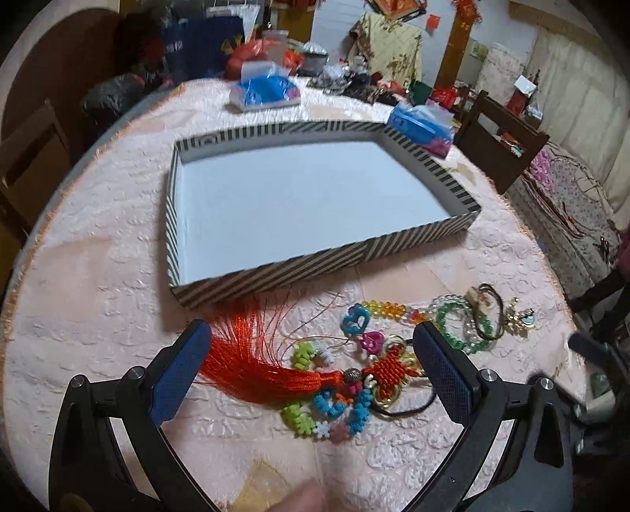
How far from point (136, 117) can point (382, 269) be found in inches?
24.86

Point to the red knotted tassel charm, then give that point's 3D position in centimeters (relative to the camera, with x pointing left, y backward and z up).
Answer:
(275, 373), at (2.3, -14.3, -7.5)

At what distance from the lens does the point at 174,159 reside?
232mm

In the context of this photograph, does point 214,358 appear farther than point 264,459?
Yes

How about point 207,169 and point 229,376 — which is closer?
point 229,376

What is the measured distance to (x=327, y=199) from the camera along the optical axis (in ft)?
0.851

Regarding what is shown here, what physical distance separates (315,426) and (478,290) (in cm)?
20.1

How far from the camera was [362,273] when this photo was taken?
0.679 ft

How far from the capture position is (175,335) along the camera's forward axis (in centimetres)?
15.4

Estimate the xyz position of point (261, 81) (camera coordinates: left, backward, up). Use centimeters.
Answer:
(10.1, -38.9, 35.7)

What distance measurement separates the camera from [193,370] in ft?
0.289

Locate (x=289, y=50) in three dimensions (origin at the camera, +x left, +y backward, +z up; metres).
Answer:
(0.066, -0.530, 0.626)

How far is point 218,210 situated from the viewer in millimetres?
232

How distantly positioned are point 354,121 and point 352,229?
8.40 inches

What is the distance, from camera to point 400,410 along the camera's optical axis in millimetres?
140

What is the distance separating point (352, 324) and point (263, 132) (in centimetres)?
27.1

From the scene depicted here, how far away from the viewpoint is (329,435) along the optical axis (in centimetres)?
12.7
